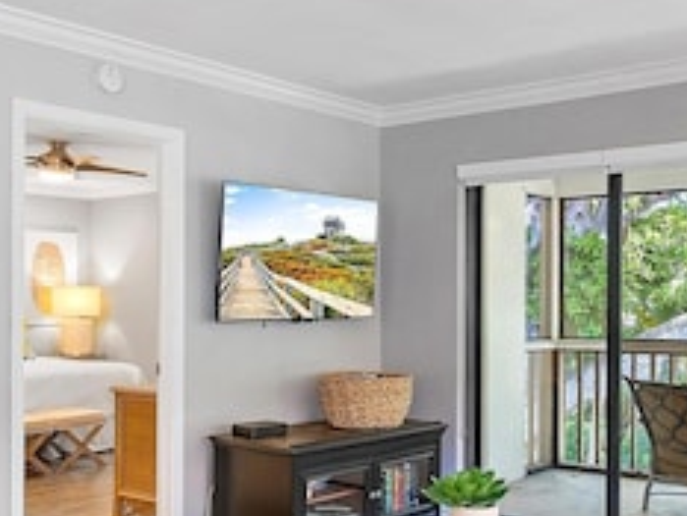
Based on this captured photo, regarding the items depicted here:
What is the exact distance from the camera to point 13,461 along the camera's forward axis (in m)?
3.90

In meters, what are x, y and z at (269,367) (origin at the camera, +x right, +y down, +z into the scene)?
(-0.38, 0.59, 5.03)

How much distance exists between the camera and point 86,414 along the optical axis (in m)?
6.98

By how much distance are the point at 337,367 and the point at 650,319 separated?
176cm

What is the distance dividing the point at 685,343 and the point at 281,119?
2.43 metres

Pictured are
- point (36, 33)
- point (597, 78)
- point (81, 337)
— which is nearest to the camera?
point (36, 33)

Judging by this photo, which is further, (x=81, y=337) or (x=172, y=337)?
(x=81, y=337)

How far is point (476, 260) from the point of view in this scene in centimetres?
537

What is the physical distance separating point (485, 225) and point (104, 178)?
3.56 meters

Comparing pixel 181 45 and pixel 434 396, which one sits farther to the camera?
pixel 434 396

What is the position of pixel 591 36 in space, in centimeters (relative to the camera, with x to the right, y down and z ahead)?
(109, -96, 412)

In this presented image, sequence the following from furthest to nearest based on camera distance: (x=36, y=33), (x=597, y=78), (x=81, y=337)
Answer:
(x=81, y=337)
(x=597, y=78)
(x=36, y=33)

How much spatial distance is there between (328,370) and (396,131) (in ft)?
4.87

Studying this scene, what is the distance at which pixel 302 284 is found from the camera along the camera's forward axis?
506cm

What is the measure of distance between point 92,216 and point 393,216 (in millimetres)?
4239

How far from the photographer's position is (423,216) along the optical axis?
216 inches

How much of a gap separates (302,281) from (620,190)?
1.74 metres

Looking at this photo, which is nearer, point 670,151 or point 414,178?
point 670,151

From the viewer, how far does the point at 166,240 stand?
15.3ft

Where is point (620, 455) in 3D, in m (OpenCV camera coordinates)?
(1.48, 1.05, 4.90)

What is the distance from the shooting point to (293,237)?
5005mm

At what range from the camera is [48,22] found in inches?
158

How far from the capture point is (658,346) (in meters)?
4.85
